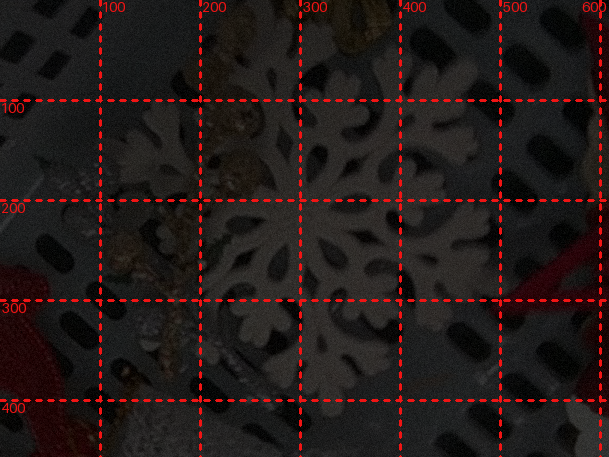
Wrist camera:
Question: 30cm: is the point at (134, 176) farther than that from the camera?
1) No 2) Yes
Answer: 1)

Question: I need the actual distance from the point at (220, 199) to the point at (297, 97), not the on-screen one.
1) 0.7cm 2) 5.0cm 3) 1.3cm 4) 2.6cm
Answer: 4)

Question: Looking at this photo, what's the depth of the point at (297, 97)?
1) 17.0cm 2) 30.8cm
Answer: 1)

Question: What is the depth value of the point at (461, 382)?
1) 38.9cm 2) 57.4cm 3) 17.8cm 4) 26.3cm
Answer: 3)

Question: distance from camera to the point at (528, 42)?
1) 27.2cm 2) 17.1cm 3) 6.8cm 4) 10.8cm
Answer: 2)

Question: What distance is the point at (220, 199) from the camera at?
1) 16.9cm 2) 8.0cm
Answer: 1)

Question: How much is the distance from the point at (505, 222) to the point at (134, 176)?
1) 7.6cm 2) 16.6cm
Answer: 1)

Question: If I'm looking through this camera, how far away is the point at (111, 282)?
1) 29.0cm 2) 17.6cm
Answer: 2)

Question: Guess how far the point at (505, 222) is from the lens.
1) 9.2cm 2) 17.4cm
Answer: 2)

